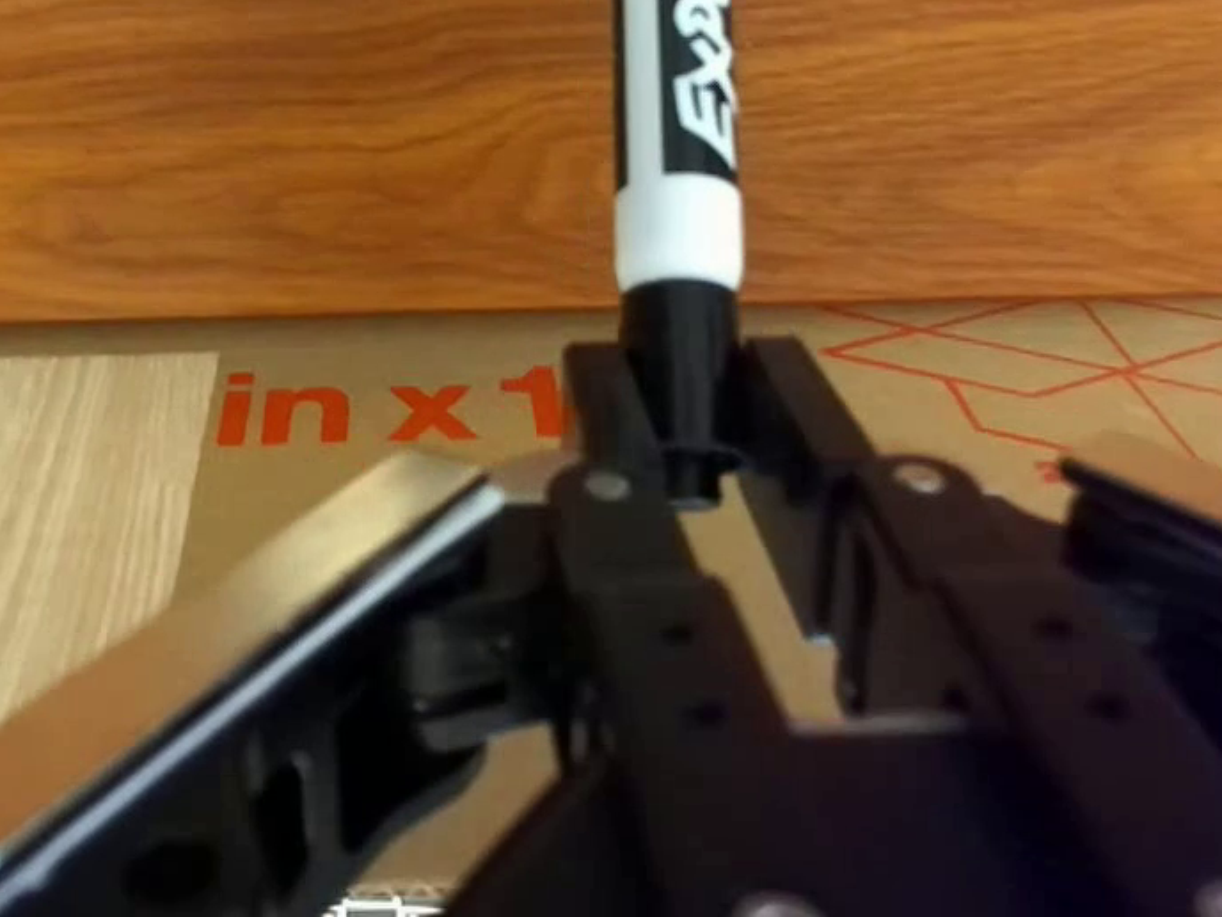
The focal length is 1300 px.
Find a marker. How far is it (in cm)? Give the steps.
Pixel: (677, 191)
Opposite edges: (616, 106), (735, 104)
Apparent size = √((735 - 616)² + (106 - 104)²) = 119 px
Actual size ≈ 1.6 cm
Depth = focal length × actual size / apparent size = 1300 × 1.6 / 119 = 17.5 cm
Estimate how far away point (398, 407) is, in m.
0.347
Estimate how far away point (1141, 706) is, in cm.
8.8
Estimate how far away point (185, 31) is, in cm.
33.0
